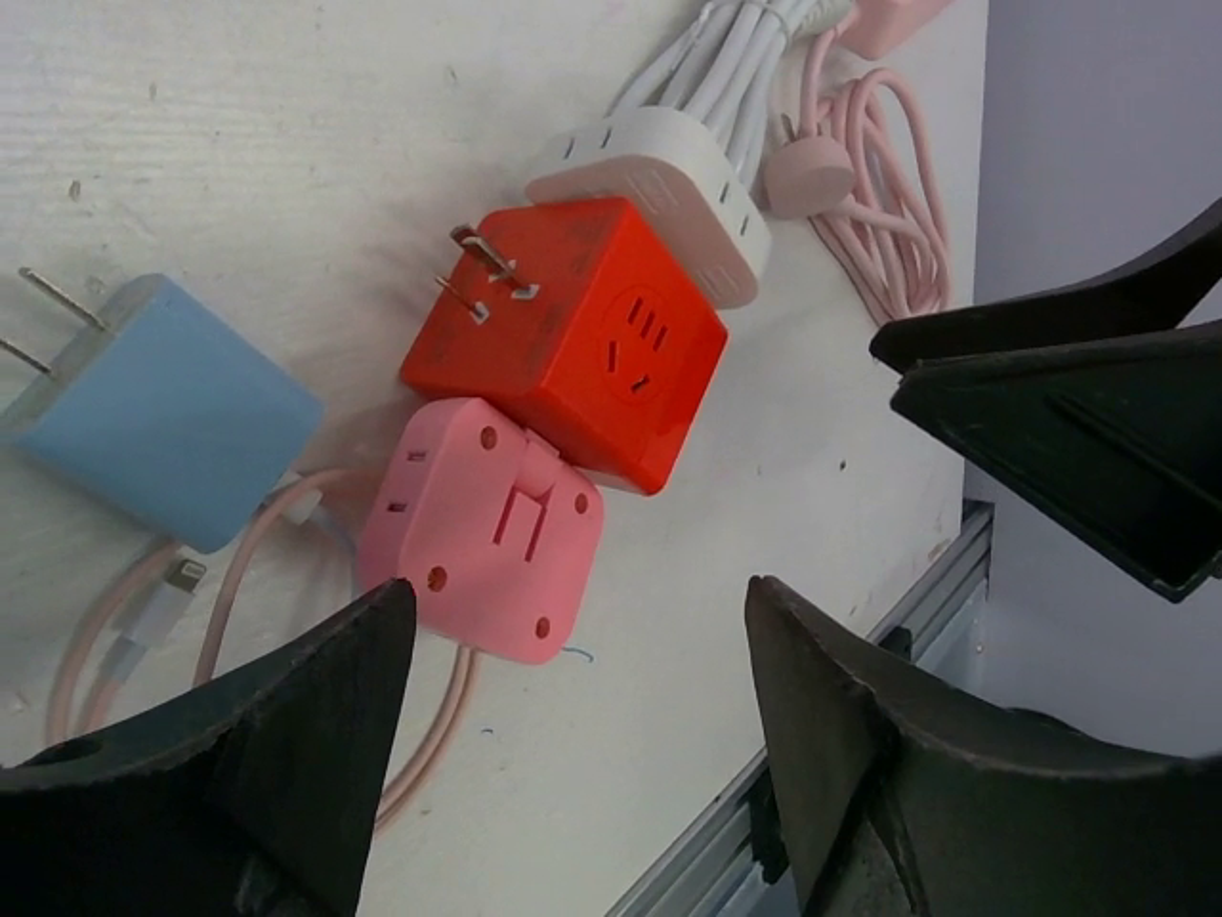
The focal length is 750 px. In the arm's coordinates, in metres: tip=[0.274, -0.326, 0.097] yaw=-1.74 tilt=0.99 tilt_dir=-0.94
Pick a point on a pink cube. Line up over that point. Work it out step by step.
Pink cube: pixel (487, 526)
Going straight down, the gripper lands at: (464, 546)
Gap right in the picture ≈ 0.008 m
Gap up in the picture ≈ 0.003 m
Picture right, in the arm's axes = (cos(yaw), sin(yaw)) = (cos(-1.74), sin(-1.74)) = (-0.168, -0.986)
Picture up, in the arm's axes = (-sin(yaw), cos(yaw)) = (0.986, -0.168)
Move = gap right × picture right + gap up × picture up = 0.008 × (-0.168, -0.986) + 0.003 × (0.986, -0.168) = (0.002, -0.008) m
Target = tip + move = (0.274, -0.326) + (0.002, -0.008) = (0.276, -0.334) m
Distance to move = √(0.002² + (-0.008)²) = 0.008 m
Already lined up (within 0.02 m)? 0.008 < 0.02, so yes
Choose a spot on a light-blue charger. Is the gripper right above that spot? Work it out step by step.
Light-blue charger: pixel (163, 409)
Going straight down, the gripper lands at: (464, 546)
Gap right in the picture ≈ -0.054 m
Gap up in the picture ≈ 0.034 m
Picture right, in the arm's axes = (cos(yaw), sin(yaw)) = (cos(-1.74), sin(-1.74)) = (-0.168, -0.986)
Picture up, in the arm's axes = (-sin(yaw), cos(yaw)) = (0.986, -0.168)
Move = gap right × picture right + gap up × picture up = -0.054 × (-0.168, -0.986) + 0.034 × (0.986, -0.168) = (0.043, 0.048) m
Target = tip + move = (0.274, -0.326) + (0.043, 0.048) = (0.317, -0.278) m
Distance to move = √(0.043² + 0.048²) = 0.064 m
Lined up (within 0.02 m)? 0.064 ≥ 0.02, so no
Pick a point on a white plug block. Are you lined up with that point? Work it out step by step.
White plug block: pixel (659, 172)
Going straight down, the gripper lands at: (464, 546)
Gap right in the picture ≈ 0.049 m
Gap up in the picture ≈ 0.087 m
Picture right, in the arm's axes = (cos(yaw), sin(yaw)) = (cos(-1.74), sin(-1.74)) = (-0.168, -0.986)
Picture up, in the arm's axes = (-sin(yaw), cos(yaw)) = (0.986, -0.168)
Move = gap right × picture right + gap up × picture up = 0.049 × (-0.168, -0.986) + 0.087 × (0.986, -0.168) = (0.078, -0.063) m
Target = tip + move = (0.274, -0.326) + (0.078, -0.063) = (0.352, -0.389) m
Distance to move = √(0.078² + (-0.063)²) = 0.100 m
Lined up (within 0.02 m)? 0.100 ≥ 0.02, so no
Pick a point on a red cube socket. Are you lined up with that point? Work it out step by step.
Red cube socket: pixel (583, 344)
Going straight down, the gripper lands at: (464, 546)
Gap right in the picture ≈ 0.029 m
Gap up in the picture ≈ 0.045 m
Picture right, in the arm's axes = (cos(yaw), sin(yaw)) = (cos(-1.74), sin(-1.74)) = (-0.168, -0.986)
Picture up, in the arm's axes = (-sin(yaw), cos(yaw)) = (0.986, -0.168)
Move = gap right × picture right + gap up × picture up = 0.029 × (-0.168, -0.986) + 0.045 × (0.986, -0.168) = (0.039, -0.036) m
Target = tip + move = (0.274, -0.326) + (0.039, -0.036) = (0.313, -0.362) m
Distance to move = √(0.039² + (-0.036)²) = 0.053 m
Lined up (within 0.02 m)? 0.053 ≥ 0.02, so no
